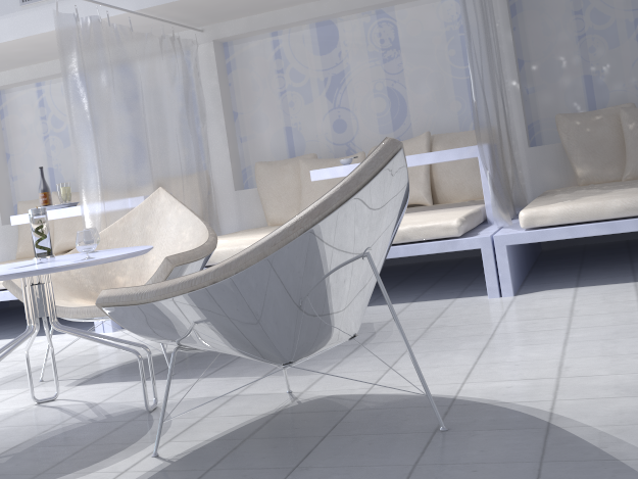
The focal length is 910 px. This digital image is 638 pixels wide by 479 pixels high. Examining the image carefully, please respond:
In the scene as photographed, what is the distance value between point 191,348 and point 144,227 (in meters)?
1.76

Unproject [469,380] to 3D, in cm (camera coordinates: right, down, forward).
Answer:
(46, 43, 286)

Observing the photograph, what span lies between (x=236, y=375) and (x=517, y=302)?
146 centimetres

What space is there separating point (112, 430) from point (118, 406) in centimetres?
33

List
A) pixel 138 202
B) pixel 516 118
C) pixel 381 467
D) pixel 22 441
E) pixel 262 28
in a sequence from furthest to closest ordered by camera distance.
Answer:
pixel 262 28
pixel 516 118
pixel 138 202
pixel 22 441
pixel 381 467

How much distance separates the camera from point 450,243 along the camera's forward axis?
14.7ft

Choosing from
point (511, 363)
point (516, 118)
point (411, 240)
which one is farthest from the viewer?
point (516, 118)

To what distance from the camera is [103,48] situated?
211 inches

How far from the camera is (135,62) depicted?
573 centimetres

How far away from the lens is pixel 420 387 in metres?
2.84

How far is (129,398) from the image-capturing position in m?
3.24

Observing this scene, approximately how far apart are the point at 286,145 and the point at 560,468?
206 inches

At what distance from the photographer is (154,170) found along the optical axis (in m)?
6.00

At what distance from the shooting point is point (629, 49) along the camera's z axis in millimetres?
6224

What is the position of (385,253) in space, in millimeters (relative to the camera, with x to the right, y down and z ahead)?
(186, 39, 2581)

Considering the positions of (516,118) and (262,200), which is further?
(262,200)

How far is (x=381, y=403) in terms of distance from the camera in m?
2.71

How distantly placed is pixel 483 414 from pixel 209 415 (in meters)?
0.87

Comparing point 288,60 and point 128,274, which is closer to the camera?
point 128,274

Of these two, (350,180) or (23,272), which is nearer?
(350,180)

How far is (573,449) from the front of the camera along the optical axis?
208 centimetres

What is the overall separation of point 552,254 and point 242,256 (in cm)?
411

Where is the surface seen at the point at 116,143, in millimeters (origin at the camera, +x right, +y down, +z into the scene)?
(-1235, -585, 5440)
